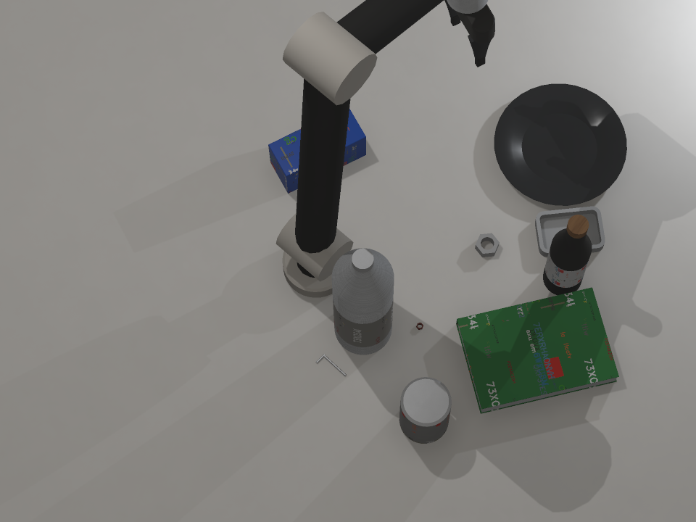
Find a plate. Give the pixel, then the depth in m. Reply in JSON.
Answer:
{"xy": [560, 144], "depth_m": 2.957}

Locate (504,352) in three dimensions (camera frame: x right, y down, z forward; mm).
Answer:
(236, 138, 2819)

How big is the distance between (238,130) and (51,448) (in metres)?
0.58

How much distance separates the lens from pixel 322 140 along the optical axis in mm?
2423

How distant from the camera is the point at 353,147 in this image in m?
2.90

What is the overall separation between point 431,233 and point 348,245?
7.23 inches

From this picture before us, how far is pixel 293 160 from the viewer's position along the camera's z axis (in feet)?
9.44

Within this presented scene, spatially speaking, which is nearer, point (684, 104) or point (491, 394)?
point (491, 394)

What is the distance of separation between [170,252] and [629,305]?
2.334 ft

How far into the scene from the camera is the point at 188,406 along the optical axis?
2825mm

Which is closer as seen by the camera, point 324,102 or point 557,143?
point 324,102

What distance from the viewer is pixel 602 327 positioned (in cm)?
283.1

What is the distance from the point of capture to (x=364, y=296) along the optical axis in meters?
2.62

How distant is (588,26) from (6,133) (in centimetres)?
94.7

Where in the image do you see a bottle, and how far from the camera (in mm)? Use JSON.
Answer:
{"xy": [362, 301], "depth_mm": 2622}

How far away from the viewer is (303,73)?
227.4 centimetres

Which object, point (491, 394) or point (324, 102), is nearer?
point (324, 102)

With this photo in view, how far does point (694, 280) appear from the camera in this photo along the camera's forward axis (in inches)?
113.54

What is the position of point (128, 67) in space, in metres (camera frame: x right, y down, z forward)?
(-0.352, -0.310, 3.014)
